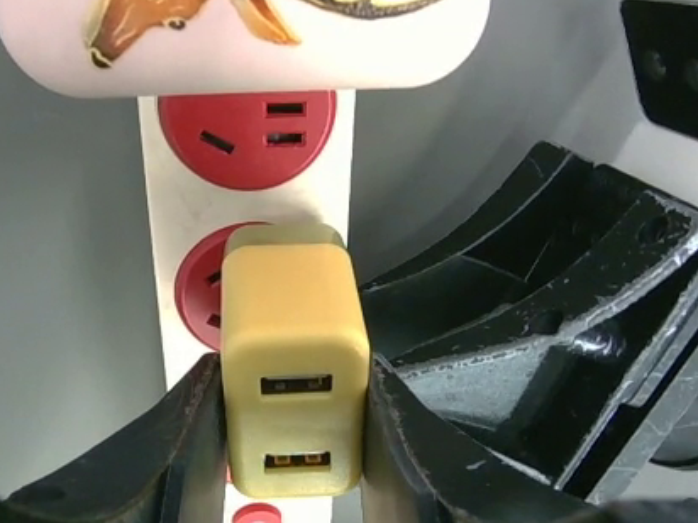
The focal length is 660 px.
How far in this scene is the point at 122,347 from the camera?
208 mm

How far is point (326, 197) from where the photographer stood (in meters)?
0.149

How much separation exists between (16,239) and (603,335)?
0.161 m

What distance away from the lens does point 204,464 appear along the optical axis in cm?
10.4

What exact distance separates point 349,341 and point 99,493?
57 millimetres

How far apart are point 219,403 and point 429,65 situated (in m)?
0.071

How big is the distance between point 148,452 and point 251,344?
0.111 ft

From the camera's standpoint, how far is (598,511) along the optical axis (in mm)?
40

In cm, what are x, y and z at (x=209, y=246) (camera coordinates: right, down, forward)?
(-3.1, -0.3, 14.6)

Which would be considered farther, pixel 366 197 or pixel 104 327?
pixel 366 197

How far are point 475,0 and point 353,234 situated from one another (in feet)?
0.430

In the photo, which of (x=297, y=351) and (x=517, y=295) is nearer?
(x=297, y=351)

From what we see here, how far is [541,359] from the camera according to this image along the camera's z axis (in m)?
0.176

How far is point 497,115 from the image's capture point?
0.248 metres

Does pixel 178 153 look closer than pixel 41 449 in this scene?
Yes

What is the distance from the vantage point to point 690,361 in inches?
6.77

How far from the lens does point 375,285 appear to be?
8.22 inches

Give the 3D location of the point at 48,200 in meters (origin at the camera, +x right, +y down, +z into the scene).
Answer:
(-0.086, -0.018, 0.183)

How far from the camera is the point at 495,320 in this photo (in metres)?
0.174

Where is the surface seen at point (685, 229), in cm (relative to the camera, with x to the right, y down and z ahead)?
(7.8, -0.7, 16.1)

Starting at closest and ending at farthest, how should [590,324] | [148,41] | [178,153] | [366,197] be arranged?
[148,41]
[178,153]
[590,324]
[366,197]

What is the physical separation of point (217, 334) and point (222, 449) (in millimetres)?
33

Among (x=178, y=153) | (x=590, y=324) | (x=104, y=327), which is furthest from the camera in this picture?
(x=104, y=327)
